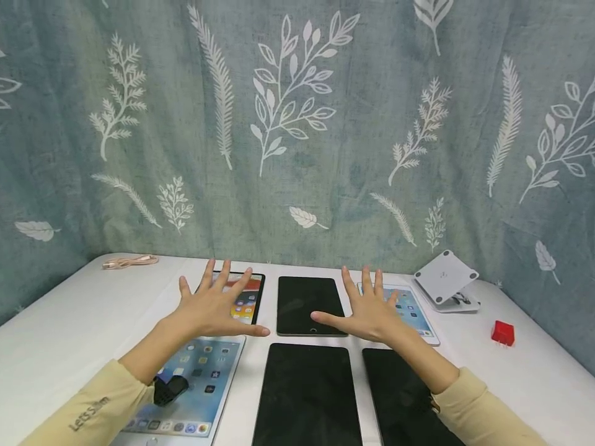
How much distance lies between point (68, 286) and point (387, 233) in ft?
2.273

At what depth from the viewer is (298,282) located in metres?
0.815

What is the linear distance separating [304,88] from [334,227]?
1.134 feet

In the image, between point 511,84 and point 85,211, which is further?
point 85,211

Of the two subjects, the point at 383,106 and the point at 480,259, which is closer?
the point at 383,106

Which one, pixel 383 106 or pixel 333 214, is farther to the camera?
pixel 333 214

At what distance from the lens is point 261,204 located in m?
0.710

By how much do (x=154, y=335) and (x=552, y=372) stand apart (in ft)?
2.107

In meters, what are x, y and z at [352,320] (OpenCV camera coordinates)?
(0.078, 0.153, 0.427)

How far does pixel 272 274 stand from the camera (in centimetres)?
73.0

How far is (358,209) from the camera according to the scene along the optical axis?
2.368ft

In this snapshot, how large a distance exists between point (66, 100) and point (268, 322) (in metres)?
0.574

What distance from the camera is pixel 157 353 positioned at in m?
0.356

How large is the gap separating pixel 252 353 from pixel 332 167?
0.437m

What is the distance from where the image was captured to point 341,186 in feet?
2.291

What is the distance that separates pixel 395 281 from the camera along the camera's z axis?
78.9cm

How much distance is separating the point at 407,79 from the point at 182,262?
2.186 feet

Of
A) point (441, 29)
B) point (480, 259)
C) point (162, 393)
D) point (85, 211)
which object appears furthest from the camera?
point (480, 259)

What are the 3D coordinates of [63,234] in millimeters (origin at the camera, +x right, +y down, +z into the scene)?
(-455, 26, 639)

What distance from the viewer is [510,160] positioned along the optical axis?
0.644 m

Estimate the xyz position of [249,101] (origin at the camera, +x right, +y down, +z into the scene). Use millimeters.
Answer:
(-92, -264, 608)

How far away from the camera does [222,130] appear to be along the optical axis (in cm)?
63.9

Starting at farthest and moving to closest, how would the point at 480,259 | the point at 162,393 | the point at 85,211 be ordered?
1. the point at 480,259
2. the point at 85,211
3. the point at 162,393
